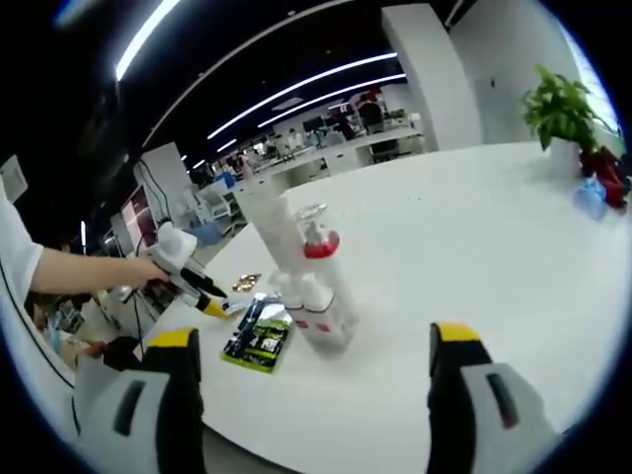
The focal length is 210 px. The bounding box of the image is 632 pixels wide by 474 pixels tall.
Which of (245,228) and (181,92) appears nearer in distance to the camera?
(245,228)

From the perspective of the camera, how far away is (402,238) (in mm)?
394

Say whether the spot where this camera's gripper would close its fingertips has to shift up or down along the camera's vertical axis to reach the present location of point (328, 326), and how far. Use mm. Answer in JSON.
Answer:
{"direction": "down", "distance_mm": 44}

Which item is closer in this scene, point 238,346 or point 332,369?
point 332,369

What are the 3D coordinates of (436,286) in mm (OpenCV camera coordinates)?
(178, 73, 257)

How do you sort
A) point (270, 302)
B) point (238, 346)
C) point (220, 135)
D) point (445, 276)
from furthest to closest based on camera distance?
1. point (220, 135)
2. point (270, 302)
3. point (238, 346)
4. point (445, 276)

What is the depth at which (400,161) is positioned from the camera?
951mm

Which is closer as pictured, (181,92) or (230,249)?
(230,249)

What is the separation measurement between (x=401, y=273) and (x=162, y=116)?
420.2 centimetres

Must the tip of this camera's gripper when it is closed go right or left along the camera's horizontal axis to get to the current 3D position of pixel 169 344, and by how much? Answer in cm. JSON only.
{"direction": "left", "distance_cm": 8.3}

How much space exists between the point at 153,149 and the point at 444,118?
5427 mm

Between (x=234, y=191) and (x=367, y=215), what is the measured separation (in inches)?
114.89

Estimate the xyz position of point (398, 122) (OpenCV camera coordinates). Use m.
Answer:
(1.930, -2.600, 3.955)

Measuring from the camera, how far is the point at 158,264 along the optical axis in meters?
0.282

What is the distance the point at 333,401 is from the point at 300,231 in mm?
202

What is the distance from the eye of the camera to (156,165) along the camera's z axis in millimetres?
3331

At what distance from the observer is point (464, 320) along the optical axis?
19.0cm

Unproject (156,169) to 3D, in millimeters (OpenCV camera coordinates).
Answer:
(-3369, -1437, 3322)

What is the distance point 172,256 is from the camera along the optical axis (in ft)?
0.954

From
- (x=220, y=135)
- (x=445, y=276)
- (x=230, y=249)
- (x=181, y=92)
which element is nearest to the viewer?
(x=445, y=276)

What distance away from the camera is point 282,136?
16.433 ft

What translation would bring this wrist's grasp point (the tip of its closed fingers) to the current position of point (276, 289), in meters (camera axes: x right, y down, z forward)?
(-0.052, 0.004, 0.094)

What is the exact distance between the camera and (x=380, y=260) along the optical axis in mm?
365

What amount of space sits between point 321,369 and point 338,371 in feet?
0.074

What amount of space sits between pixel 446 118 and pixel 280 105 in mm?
4295

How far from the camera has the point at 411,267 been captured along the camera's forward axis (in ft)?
1.036

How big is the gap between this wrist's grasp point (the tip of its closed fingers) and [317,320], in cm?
9.4
